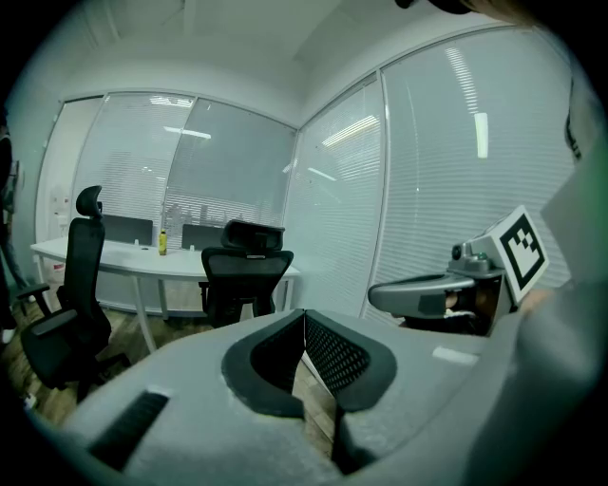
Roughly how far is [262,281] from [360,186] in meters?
0.851

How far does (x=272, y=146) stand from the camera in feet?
5.022

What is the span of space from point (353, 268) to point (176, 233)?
161.1cm

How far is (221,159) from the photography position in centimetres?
127.4

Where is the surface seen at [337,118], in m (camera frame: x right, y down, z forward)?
(0.295, -1.108, 1.036)

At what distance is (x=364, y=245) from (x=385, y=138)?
0.662 m

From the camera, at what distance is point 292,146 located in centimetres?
166.0

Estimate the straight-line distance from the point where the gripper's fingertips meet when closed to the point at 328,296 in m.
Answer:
0.919

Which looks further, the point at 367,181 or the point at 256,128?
the point at 256,128

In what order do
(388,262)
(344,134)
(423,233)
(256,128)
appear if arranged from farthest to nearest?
(256,128)
(344,134)
(388,262)
(423,233)

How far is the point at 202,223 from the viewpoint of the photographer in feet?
4.175

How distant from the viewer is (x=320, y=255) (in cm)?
106.7

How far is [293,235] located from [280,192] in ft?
2.001

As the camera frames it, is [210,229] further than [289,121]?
No

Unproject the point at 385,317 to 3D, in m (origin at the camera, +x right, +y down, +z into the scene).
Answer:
(0.399, 0.380, 0.608)

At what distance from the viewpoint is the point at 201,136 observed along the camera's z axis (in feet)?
3.646

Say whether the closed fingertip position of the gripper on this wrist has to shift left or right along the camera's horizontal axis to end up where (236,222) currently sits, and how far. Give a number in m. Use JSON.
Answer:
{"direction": "left", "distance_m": 0.346}

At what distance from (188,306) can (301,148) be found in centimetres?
226.0

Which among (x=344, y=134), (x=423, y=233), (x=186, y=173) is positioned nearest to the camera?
(x=423, y=233)

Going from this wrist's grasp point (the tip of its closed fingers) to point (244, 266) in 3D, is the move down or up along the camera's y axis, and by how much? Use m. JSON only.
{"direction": "down", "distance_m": 0.085}

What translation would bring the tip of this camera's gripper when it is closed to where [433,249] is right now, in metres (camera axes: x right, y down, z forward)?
(0.530, -0.020, 0.370)

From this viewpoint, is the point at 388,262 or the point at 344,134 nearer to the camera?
the point at 388,262

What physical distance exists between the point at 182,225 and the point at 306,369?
1765mm

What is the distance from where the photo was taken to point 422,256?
1.697 feet

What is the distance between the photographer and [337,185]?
38.96 inches

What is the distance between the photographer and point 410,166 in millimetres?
571

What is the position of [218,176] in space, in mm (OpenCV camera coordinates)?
(-893, -681, 1290)
